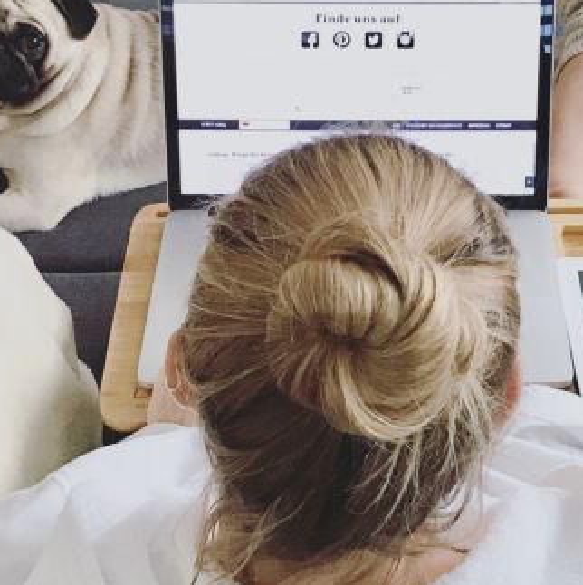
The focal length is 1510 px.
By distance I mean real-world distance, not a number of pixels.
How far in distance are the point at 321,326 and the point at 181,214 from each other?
0.74m

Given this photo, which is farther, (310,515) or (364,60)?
(364,60)

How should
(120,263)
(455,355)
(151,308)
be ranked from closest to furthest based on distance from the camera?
(455,355) < (151,308) < (120,263)

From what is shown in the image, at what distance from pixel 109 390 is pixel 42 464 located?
9cm

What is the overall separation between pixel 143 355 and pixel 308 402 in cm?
56

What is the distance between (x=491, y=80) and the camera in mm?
1401

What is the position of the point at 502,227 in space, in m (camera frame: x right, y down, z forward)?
(0.12, -0.04, 0.89)

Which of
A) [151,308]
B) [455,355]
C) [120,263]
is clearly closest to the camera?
[455,355]

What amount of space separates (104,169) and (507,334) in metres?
1.08

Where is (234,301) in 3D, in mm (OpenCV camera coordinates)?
(-30, 5, 797)

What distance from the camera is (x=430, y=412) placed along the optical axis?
77cm

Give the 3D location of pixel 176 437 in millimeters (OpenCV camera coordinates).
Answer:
(-82, 103, 1088)

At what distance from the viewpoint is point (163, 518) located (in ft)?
2.90

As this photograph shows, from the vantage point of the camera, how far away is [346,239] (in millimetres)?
762

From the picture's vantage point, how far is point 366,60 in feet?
4.63

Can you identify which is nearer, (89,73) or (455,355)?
(455,355)

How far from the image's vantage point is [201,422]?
828 mm

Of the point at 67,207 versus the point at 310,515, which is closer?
the point at 310,515

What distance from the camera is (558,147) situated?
1.71m

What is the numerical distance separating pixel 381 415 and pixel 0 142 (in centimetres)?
119

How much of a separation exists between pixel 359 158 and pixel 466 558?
23 cm

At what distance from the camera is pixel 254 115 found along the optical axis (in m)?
1.43

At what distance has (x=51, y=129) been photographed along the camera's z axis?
1.83 metres
